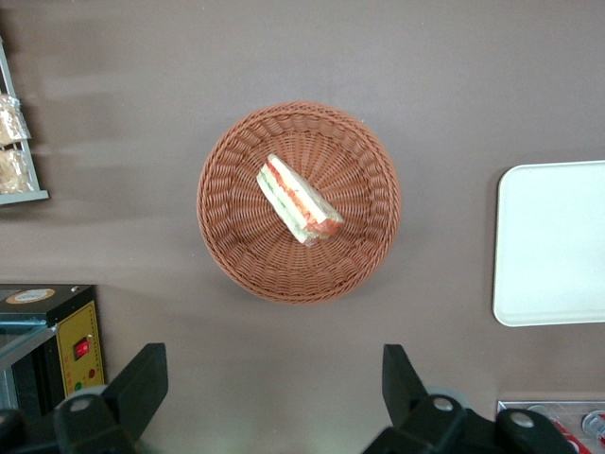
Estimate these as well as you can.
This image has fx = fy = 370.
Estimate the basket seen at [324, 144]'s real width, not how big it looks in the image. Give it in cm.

Approx. 29.1 centimetres.

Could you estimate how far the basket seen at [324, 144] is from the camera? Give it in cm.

Approx. 55.2 centimetres.

